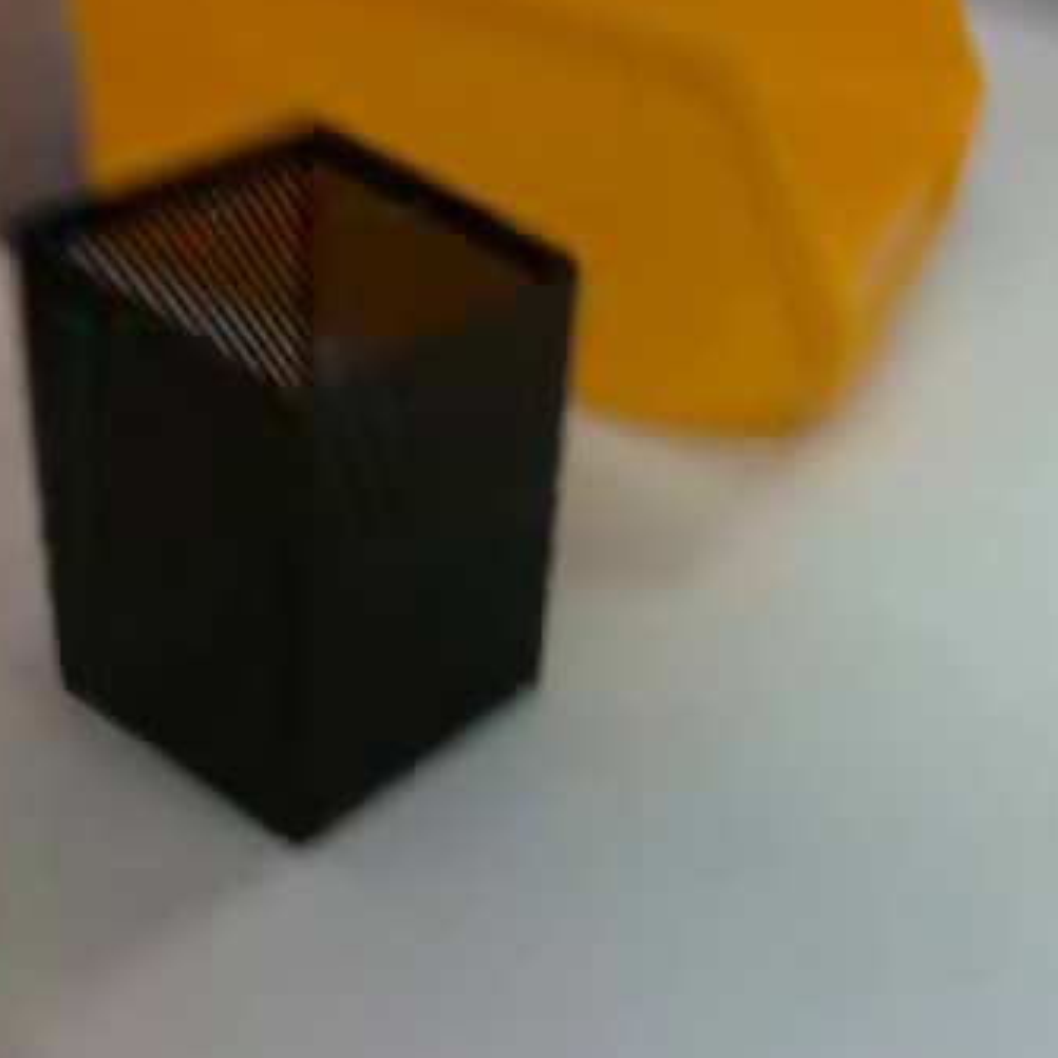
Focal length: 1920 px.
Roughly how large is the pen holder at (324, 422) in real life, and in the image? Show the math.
True size: about 13.3 cm
Edges: (284, 139), (347, 811)
Size in pixels = sqrt((347 - 284)^2 + (811 - 139)^2) = 675 px
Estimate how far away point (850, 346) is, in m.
0.460
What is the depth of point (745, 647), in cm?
45.3
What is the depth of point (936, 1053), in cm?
37.3
